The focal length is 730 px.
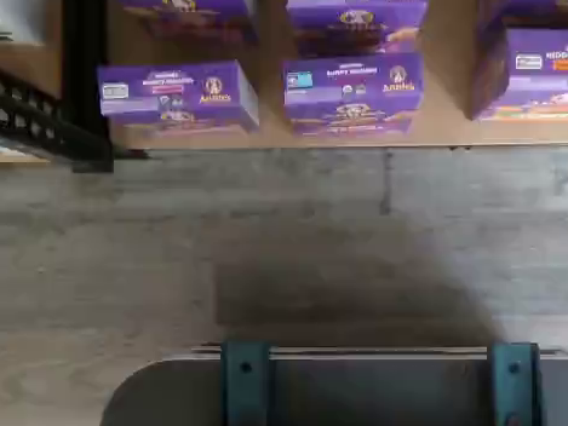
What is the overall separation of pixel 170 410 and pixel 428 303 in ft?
1.449

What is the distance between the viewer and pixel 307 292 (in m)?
1.002

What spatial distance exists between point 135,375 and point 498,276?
53.0cm

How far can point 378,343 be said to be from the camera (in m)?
0.991

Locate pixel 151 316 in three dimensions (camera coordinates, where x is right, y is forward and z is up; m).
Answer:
(-0.183, 1.020, -0.144)

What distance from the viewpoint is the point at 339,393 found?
2.179 feet

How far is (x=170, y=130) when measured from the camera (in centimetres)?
89.4

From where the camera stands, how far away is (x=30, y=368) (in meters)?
1.033

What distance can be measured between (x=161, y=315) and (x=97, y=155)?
23.5cm

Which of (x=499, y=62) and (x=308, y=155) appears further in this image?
(x=308, y=155)

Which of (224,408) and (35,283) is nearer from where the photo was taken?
(224,408)

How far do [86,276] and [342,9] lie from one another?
20.85 inches

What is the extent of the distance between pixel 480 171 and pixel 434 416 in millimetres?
432

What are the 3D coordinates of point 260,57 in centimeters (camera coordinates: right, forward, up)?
(-2.9, 94.8, 19.8)

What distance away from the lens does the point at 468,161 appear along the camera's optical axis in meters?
0.990

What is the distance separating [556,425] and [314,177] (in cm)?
48.3

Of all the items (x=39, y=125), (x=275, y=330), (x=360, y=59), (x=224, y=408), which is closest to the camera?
(x=224, y=408)

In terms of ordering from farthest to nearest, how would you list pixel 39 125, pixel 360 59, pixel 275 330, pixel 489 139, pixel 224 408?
pixel 275 330
pixel 489 139
pixel 39 125
pixel 360 59
pixel 224 408

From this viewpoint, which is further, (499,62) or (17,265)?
(17,265)

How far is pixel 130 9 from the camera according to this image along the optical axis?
0.827m

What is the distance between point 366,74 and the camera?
725mm

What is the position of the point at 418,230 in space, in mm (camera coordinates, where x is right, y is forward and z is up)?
(185, 992, -24)

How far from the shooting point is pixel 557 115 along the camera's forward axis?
862 millimetres
